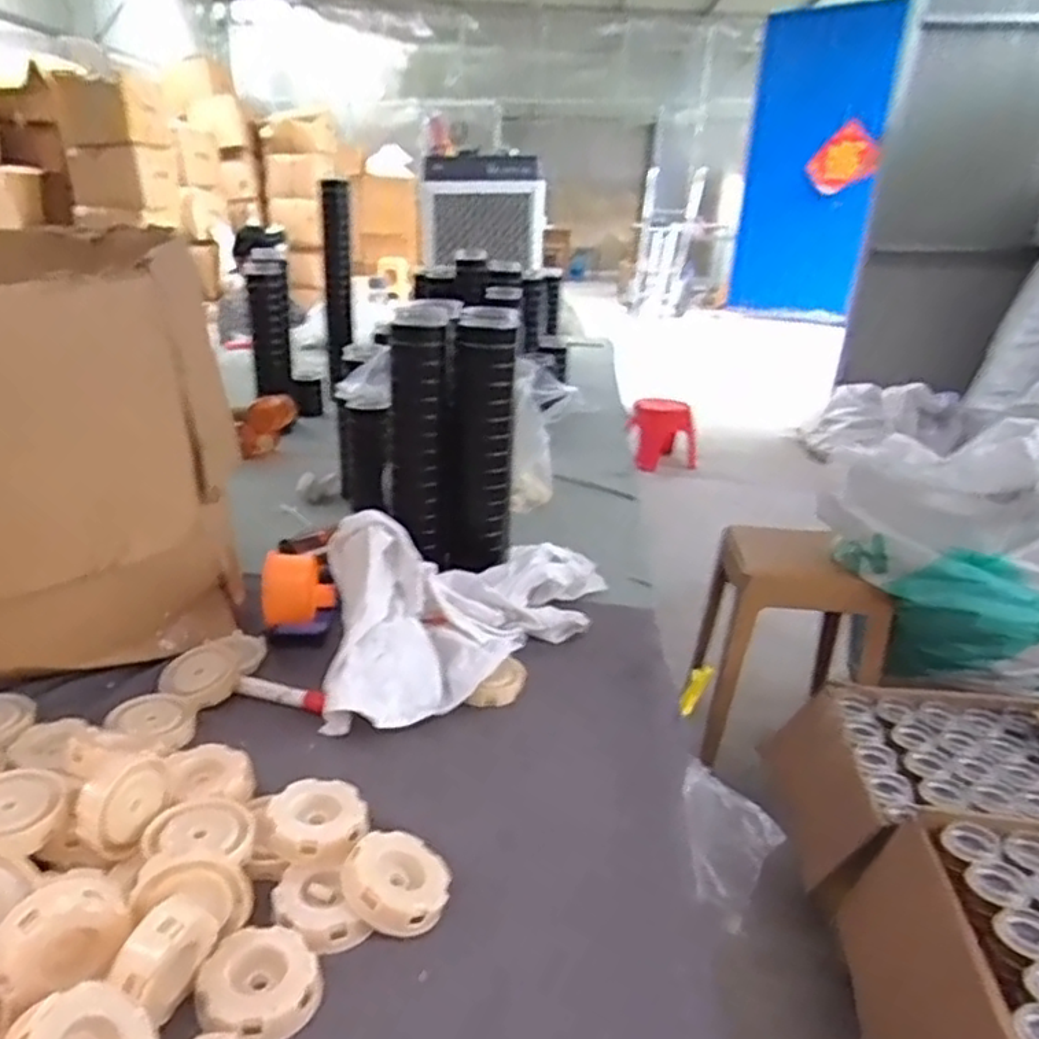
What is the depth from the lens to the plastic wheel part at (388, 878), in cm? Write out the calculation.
Opposite edges: (340, 882), (451, 882)
Physical span across the view ≈ 7.1 cm
Apparent span = 451 - 340 = 111 px
Focal length ≈ 810 px
Depth = focal length × physical span / apparent span = 810 × 7.1 / 111 = 51.8 cm
